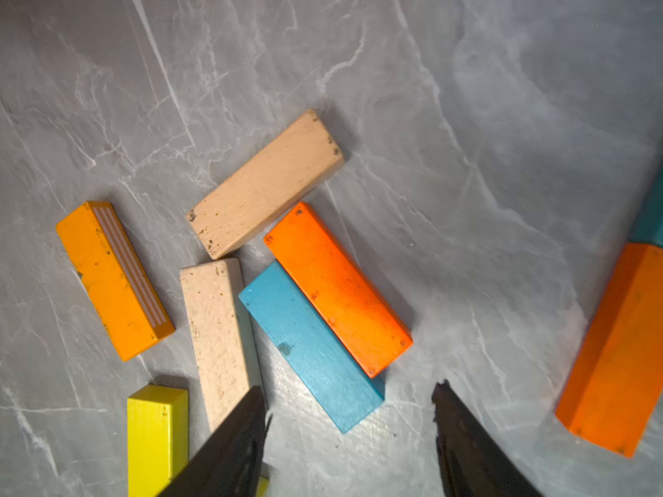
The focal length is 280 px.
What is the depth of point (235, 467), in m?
0.073
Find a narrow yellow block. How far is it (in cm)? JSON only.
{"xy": [156, 404], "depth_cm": 16.3}
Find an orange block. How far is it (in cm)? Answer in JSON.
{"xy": [659, 283], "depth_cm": 12.6}
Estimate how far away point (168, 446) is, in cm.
16.3
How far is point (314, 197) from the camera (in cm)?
16.1
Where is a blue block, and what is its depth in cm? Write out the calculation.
Position in the image: (344, 390)
Endpoints: (257, 277), (368, 414)
Span in the image = sqrt((368 - 257)^2 + (414 - 277)^2) = 176 px
Actual span: about 9.0 cm
Distance from the camera = focal length * actual span / span in the image = 280 * 9.0 / 176 = 14.3 cm
